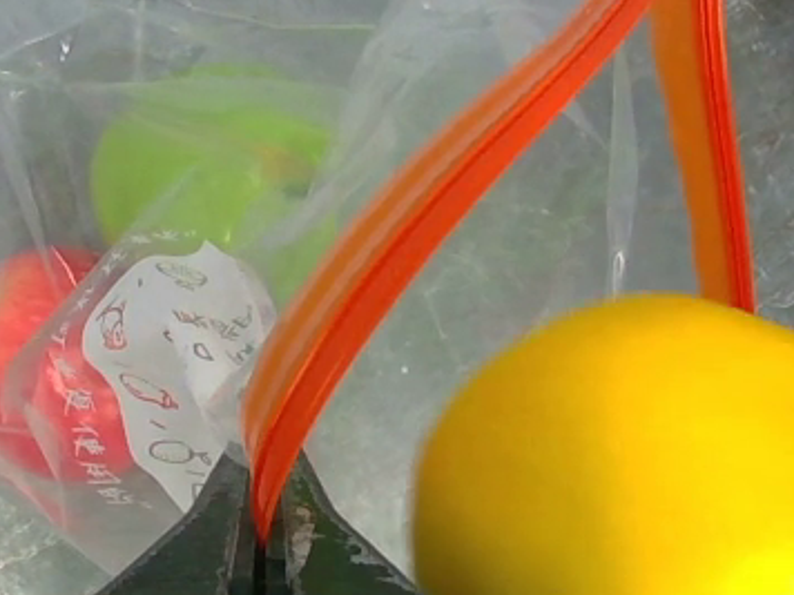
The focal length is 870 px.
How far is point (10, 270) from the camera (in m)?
0.312
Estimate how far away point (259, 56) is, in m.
0.362
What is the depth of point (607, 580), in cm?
8.9
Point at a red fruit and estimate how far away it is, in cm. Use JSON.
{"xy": [23, 297], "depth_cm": 29.1}
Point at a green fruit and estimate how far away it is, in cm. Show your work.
Position in the image: (210, 154)
Opposite edges: (106, 131), (309, 193)
Size in pixels = sqrt((309 - 106)^2 + (193 - 131)^2) = 212 px
Physical size ≈ 8.5 cm
Distance from the camera = focal length * physical size / size in pixels = 870 * 8.5 / 212 = 34.9 cm
